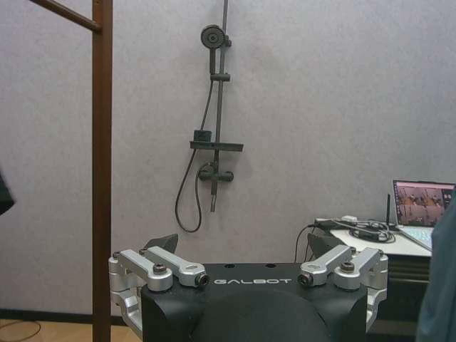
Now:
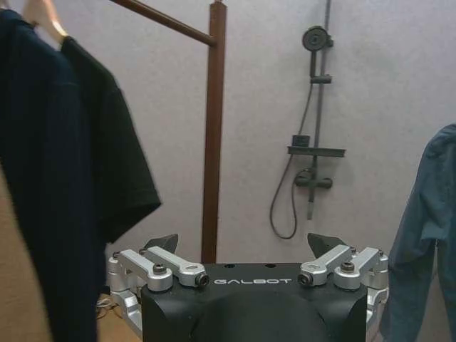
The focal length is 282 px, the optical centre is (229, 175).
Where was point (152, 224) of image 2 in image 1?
[44, 229]
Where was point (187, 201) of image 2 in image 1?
[85, 201]
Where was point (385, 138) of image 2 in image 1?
[277, 134]
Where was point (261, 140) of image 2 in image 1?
[164, 135]
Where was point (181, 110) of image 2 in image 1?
[75, 100]
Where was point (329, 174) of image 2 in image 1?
[230, 167]
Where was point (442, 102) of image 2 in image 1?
[320, 104]
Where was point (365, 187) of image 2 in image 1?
[261, 178]
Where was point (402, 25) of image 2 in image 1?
[288, 34]
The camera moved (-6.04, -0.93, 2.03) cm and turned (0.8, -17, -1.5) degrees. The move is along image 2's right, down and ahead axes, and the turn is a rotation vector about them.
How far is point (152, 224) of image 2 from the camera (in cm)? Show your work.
Match in image 1: (44, 229)
Lens distortion: small
With the camera's turn undone = (44, 229) rotated by (-0.8, 17, 1.5) degrees = (145, 223)
Parallax in x = 145 - 152 = -7 px, too small to triangulate
Estimated depth ≈ 185.4 cm
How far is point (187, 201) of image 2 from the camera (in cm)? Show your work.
Match in image 1: (85, 201)
Lens distortion: small
With the camera's turn undone = (85, 201) rotated by (-0.8, 17, 1.5) degrees = (178, 200)
Parallax in x = 178 - 187 = -9 px, too small to triangulate
Estimated depth ≈ 176.1 cm
